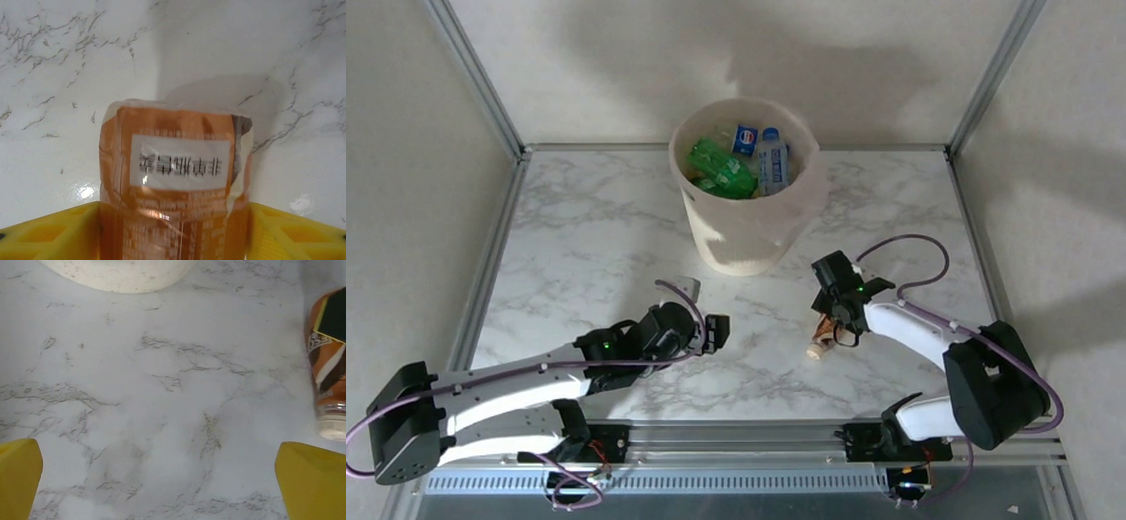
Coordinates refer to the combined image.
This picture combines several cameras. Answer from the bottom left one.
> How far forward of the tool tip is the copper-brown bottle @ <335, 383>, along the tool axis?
Approx. 0.157 m.
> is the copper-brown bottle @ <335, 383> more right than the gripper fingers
yep
